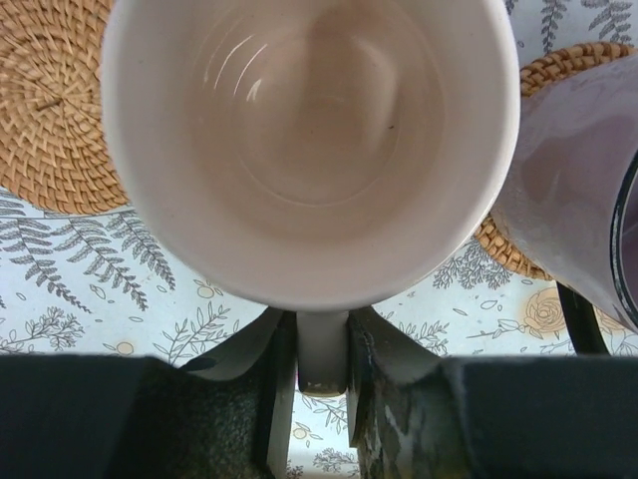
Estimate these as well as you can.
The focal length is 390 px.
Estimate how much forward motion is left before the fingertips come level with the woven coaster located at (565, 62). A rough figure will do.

8cm

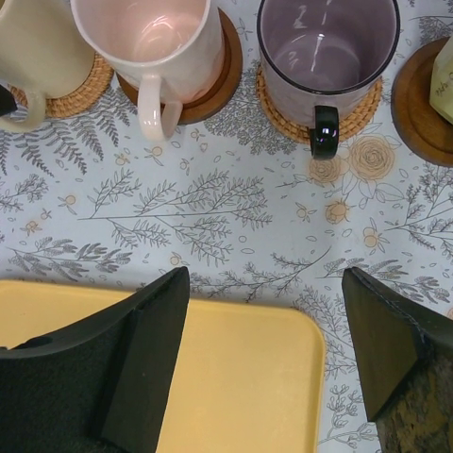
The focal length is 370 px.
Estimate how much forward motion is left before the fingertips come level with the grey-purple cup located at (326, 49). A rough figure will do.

23cm

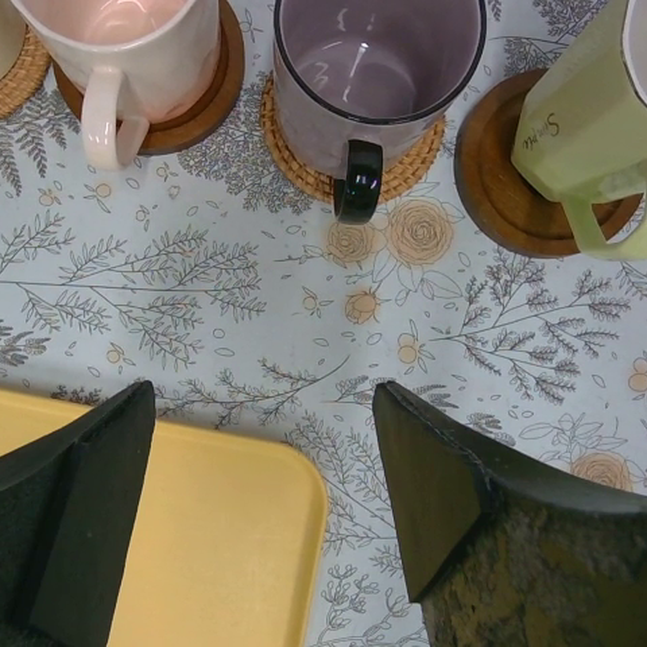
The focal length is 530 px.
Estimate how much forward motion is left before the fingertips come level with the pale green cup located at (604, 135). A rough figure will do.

12cm

